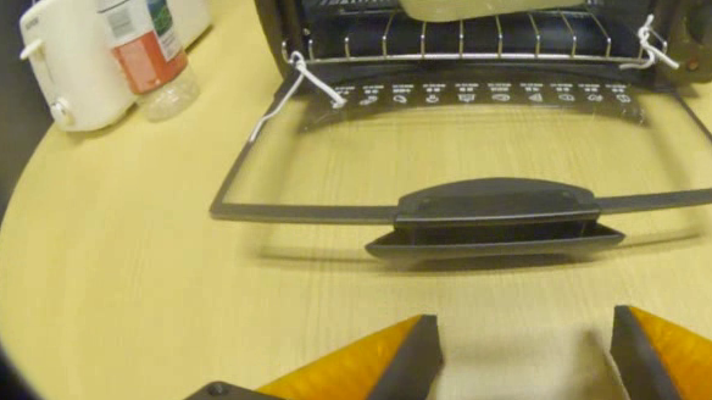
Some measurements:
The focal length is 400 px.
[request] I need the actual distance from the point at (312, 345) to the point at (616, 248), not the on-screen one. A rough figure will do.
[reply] Around 0.17 m.
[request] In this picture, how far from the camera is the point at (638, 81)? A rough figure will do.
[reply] Around 0.22 m.
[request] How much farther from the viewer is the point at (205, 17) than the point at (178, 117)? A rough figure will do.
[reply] Around 0.09 m.
